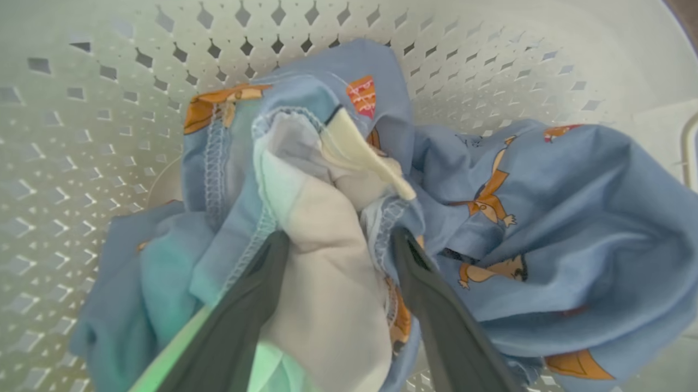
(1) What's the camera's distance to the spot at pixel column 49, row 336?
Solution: 12.7 centimeters from the camera.
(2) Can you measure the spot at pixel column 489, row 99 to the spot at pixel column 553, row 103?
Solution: approx 2.9 centimeters
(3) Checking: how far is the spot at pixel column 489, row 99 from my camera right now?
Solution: The depth is 13.3 centimeters.
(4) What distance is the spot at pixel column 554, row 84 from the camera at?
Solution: That's 12.1 centimeters.
